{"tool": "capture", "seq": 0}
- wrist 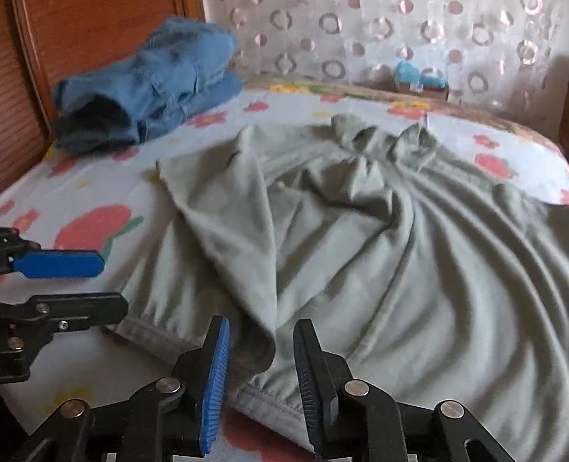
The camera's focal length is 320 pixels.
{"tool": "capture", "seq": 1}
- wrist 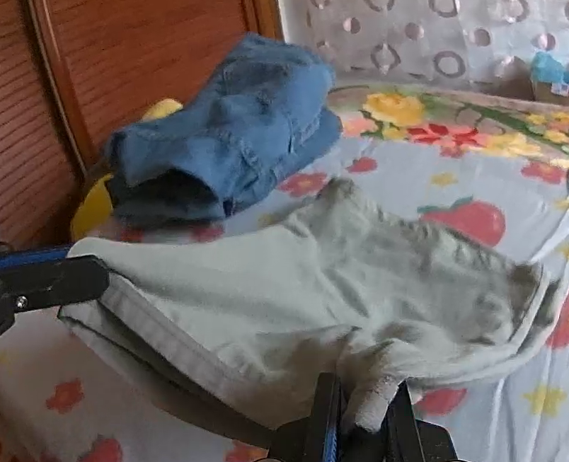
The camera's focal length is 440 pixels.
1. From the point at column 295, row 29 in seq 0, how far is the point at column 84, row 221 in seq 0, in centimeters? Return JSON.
{"value_cm": 204.3}
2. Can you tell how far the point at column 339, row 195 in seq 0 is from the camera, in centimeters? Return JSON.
{"value_cm": 21.7}
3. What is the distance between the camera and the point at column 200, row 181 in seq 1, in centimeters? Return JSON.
{"value_cm": 38.5}
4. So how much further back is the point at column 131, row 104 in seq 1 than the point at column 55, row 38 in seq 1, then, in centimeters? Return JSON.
{"value_cm": 21.9}
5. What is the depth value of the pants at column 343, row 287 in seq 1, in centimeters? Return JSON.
{"value_cm": 28.2}
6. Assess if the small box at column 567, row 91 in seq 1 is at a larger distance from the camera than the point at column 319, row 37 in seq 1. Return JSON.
{"value": false}
